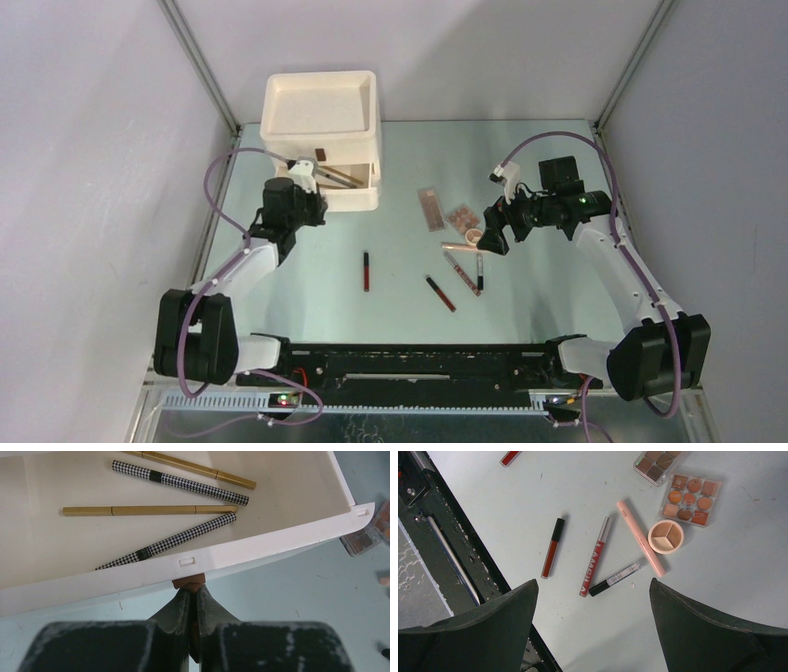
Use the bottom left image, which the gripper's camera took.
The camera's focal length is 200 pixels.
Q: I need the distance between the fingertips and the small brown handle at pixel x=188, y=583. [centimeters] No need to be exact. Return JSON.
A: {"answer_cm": 2}
